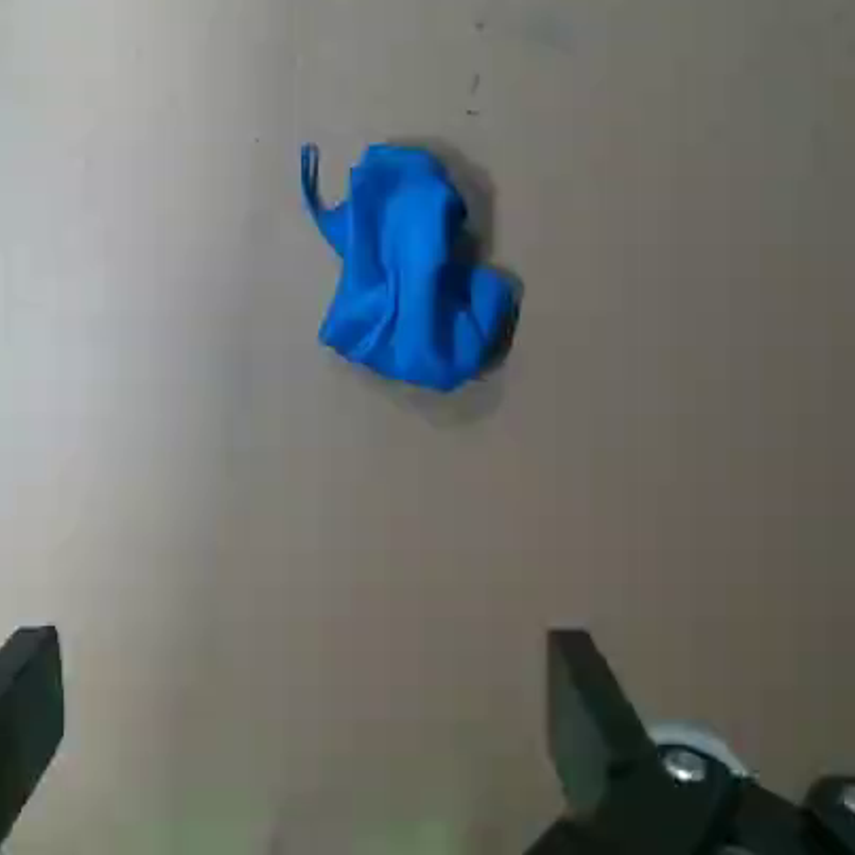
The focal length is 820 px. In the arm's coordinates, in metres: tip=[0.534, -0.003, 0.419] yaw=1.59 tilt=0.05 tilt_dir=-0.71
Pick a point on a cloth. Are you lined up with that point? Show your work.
Cloth: at (406, 272)
Where the gripper would land: (364, 340)
Gap right in the image ≈ 0.027 m
Gap up in the image ≈ 0.045 m
Image right, in the arm's axes = (cos(yaw), sin(yaw)) = (cos(1.59), sin(1.59)) = (-0.019, 1.000)
Image up, in the arm's axes = (-sin(yaw), cos(yaw)) = (-1.000, -0.019)
Move = gap right × image right + gap up × image up = 0.027 × (-0.019, 1.000) + 0.045 × (-1.000, -0.019) = (-0.046, 0.026) m
Target = tip + move = (0.534, -0.003) + (-0.046, 0.026) = (0.488, 0.023) m
Length of the move = √((-0.046)² + 0.026²) = 0.053 m
Lined up (within 0.02 m)? 0.053 ≥ 0.02, so no
